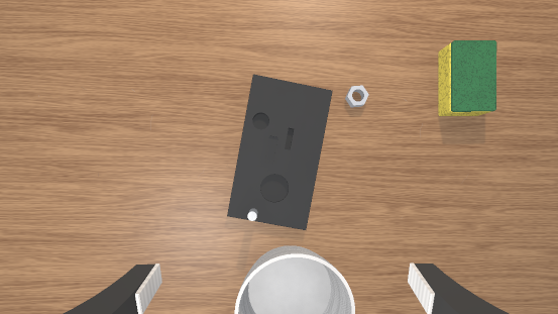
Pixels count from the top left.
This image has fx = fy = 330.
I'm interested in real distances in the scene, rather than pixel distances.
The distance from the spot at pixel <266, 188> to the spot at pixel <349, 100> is 16 cm.
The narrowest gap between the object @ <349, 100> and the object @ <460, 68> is 10 cm.
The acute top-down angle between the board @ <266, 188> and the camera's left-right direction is 79 degrees.
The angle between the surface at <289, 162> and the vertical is 90 degrees.
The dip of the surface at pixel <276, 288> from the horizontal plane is 0 degrees.
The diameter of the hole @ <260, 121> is 2 cm.
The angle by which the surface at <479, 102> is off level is 0 degrees.
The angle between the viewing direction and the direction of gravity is 4 degrees.
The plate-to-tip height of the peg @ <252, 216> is 4 cm.
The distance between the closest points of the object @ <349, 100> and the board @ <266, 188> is 2 cm.
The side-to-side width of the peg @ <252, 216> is 1 cm.
